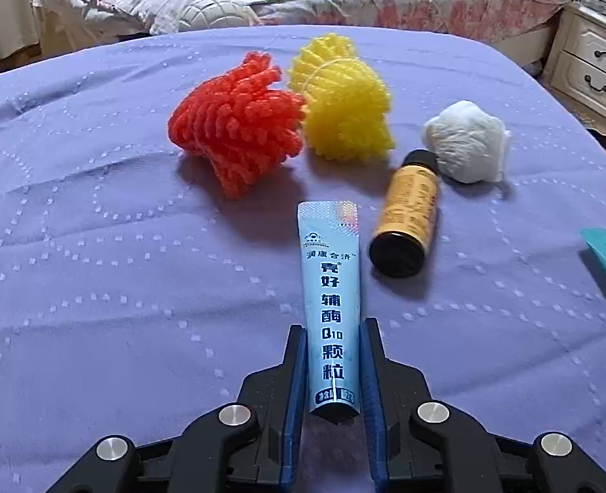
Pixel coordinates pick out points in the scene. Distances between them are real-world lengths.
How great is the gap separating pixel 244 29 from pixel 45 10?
5.091ft

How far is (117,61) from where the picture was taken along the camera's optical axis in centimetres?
30.6

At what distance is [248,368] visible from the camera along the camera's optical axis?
5.30 inches

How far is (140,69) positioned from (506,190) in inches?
11.35

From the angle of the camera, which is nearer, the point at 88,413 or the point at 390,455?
the point at 390,455

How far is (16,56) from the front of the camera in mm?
1911

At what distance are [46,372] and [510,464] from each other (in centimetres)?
15.4

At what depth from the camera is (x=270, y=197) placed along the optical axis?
0.627 ft

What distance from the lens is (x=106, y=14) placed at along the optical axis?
56.4 cm

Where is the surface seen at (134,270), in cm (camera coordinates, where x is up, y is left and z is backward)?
(-1.0, 7.2, -16.1)

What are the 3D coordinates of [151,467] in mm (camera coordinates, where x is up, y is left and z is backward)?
(-46, 32, -70)

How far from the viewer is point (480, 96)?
0.273 meters

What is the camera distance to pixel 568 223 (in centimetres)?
18.4

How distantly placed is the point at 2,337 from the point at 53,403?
0.140 feet

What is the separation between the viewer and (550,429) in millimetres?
116

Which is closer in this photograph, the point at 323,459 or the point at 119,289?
the point at 323,459

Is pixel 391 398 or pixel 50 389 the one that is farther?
pixel 50 389
